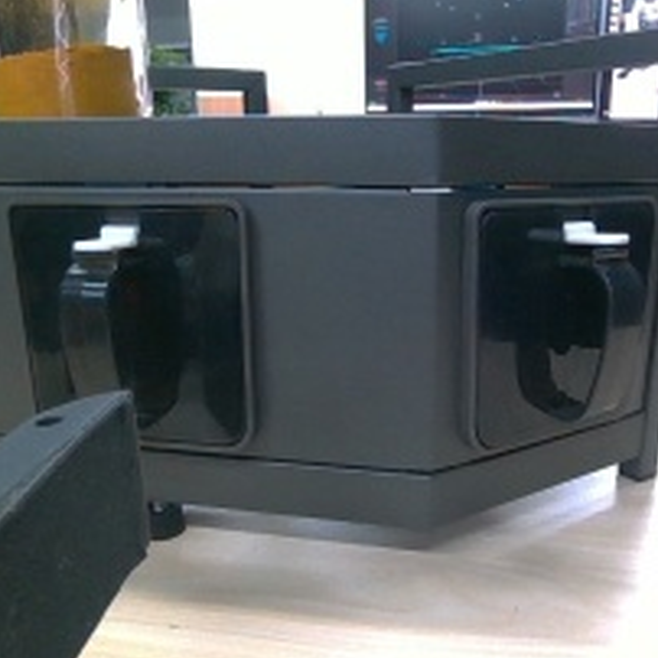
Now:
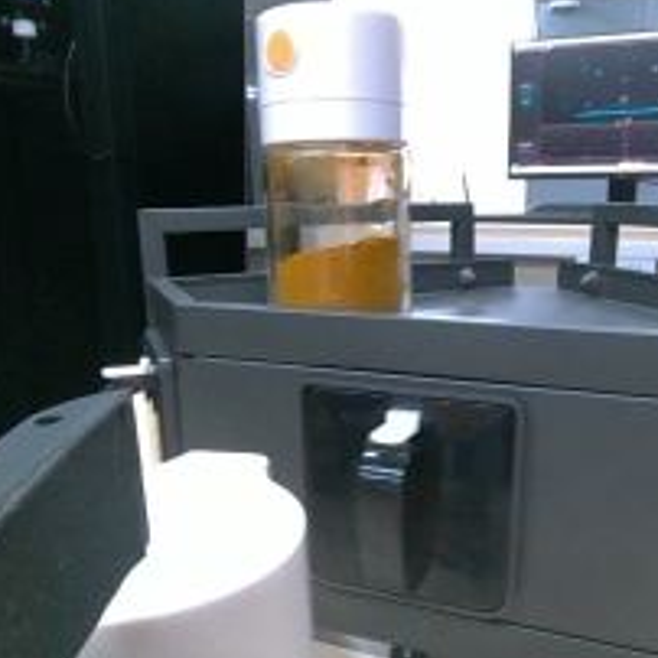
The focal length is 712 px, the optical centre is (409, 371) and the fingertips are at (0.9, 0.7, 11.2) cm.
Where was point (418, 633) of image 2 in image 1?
[166, 481]
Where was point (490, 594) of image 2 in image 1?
[231, 426]
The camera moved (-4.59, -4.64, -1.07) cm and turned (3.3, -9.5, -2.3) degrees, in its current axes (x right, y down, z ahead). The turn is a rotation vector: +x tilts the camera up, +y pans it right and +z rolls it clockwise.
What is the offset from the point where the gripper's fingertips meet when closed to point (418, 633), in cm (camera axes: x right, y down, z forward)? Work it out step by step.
Match in image 1: (166, 481)
Lens distortion: small
With the camera's turn undone = (166, 481) rotated by (-3.3, 9.5, 2.3) degrees = (285, 511)
Parallax in x = 285 − 418 = -133 px
Pixels from centre = 285 − 409 = -124 px
Depth = (focal length × move right − pixels from centre × move ahead) ÷ parallax = (712 × (-4.59) − (-124) × (-1.07)) ÷ (-133) = (-3268.08 − 132.68) ÷ (-133) = -3400.76 ÷ (-133) = 25.6 cm
Right of the camera = (x − centre x) × depth ÷ focal length = (418 − 409) × 25.6 ÷ 712 = 0.3 cm
Down from the camera = (y − centre y) × depth ÷ focal length = (633 − 371) × 25.6 ÷ 712 = 9.4 cm
From the fingertips = (right, down, depth) − fingertips = (0.3, 9.4, 25.6) − (0.9, 0.7, 11.2) = (-0.6, 8.7, 14.4) cm
Between the fingers? no
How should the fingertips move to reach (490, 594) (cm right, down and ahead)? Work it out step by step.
Match in image 1: (231, 426)
Lens distortion: small
With the camera's turn undone = (231, 426) rotated by (-3.3, 9.5, 2.3) degrees = (349, 461)
Parallax in x = 349 − 490 = -141 px
Pixels from centre = 349 − 409 = -60 px
Depth = (focal length × move right − pixels from centre × move ahead) ÷ parallax = (712 × (-4.59) − (-60) × (-1.07)) ÷ (-141) = (-3268.08 − 64.2) ÷ (-141) = -3332.28 ÷ (-141) = 23.6 cm
Right of the camera = (x − centre x) × depth ÷ focal length = (490 − 409) × 23.6 ÷ 712 = 2.7 cm
Down from the camera = (y − centre y) × depth ÷ focal length = (594 − 371) × 23.6 ÷ 712 = 7.4 cm
From the fingertips = (right, down, depth) − fingertips = (2.7, 7.4, 23.6) − (0.9, 0.7, 11.2) = (1.8, 6.7, 12.4) cm
Between the fingers? no
